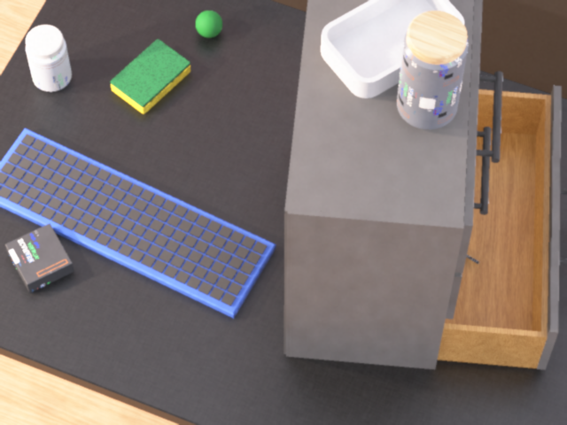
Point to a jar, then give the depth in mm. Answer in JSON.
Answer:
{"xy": [48, 57], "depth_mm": 2427}

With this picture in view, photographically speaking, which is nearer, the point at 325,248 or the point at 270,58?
the point at 325,248

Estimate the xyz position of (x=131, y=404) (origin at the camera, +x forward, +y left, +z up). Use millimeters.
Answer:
(2268, 214, -270)

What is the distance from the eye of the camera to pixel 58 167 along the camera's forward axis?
7.942 feet

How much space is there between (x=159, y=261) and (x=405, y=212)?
52.8 cm

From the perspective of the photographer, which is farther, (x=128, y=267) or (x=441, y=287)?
(x=128, y=267)

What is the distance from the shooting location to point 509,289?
232.5 cm

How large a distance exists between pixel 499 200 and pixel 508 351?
27.1 centimetres

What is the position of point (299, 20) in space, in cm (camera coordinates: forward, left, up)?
(257.5, -2.6, 30.7)

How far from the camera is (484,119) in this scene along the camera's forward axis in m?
2.433

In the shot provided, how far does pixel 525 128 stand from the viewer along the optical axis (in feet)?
8.017

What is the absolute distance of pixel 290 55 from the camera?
8.337ft

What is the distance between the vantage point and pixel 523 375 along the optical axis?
226.8 cm

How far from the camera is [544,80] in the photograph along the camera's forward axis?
9.537 feet

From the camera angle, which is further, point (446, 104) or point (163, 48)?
point (163, 48)

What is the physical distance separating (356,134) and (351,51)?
122 millimetres

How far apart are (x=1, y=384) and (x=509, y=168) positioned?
1.201 meters

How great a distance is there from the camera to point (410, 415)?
7.342 feet
